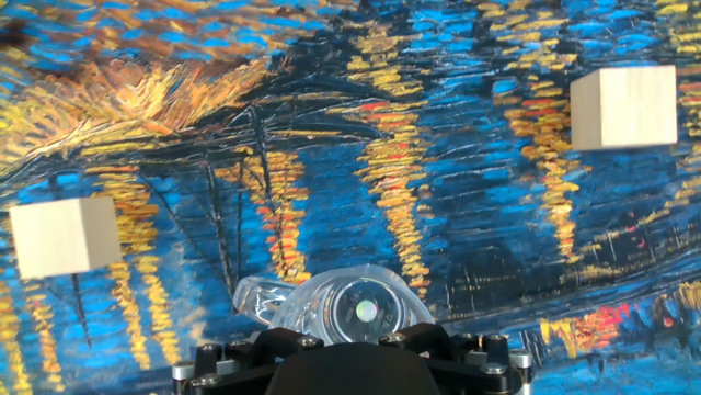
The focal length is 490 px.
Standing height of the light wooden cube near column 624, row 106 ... 2.3 inches
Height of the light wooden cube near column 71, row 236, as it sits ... 2.3 inches
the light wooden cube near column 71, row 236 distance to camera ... 16.1 inches
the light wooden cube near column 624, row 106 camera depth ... 15.2 inches
